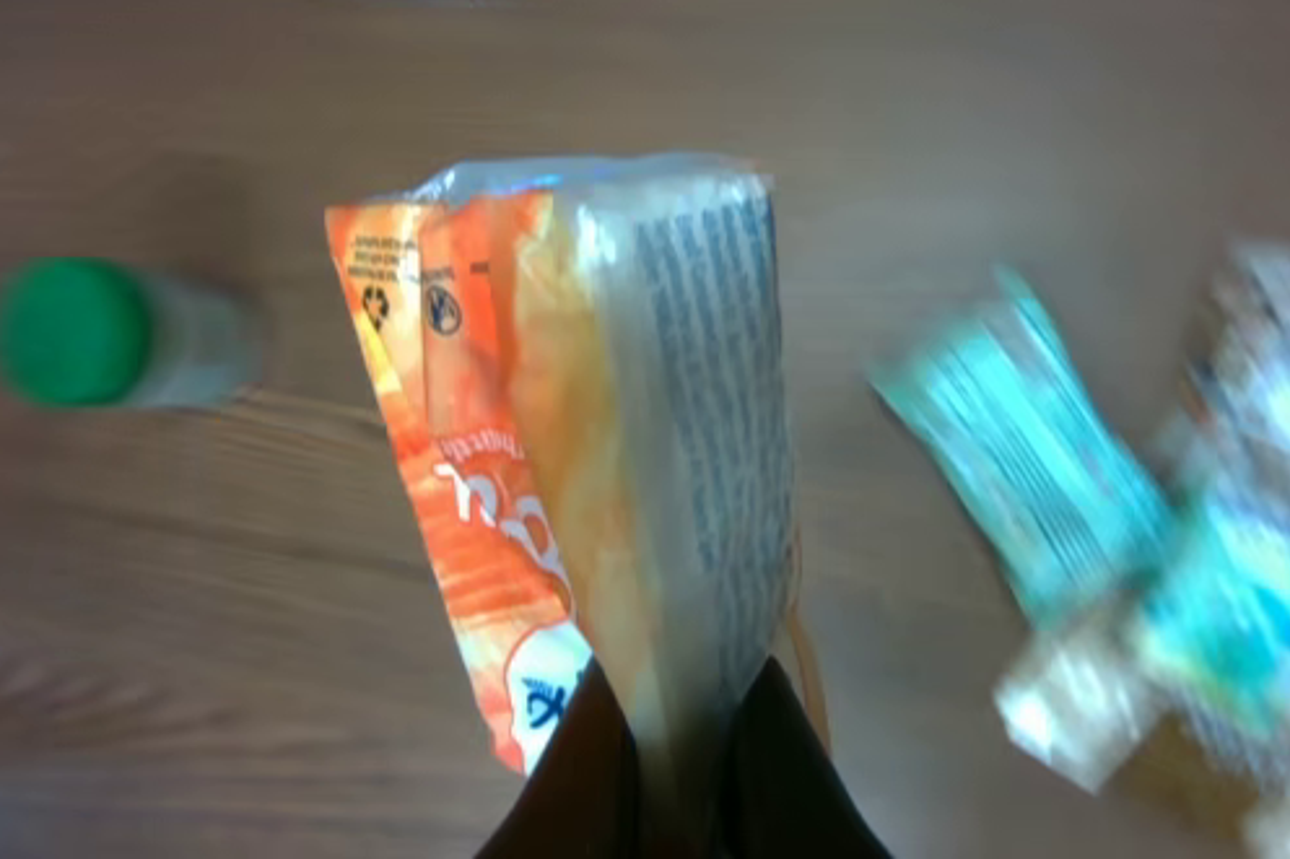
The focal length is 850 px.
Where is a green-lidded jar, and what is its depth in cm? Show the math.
Location: (110, 336)
Opposite edges: (121, 266), (121, 406)
Apparent size = 406 - 266 = 140 px
True size ≈ 6.1 cm
Distance from the camera = focal length * true size / apparent size = 850 * 6.1 / 140 = 37.0 cm
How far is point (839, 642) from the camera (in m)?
0.38
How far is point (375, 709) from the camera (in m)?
0.42
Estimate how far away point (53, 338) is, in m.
0.36
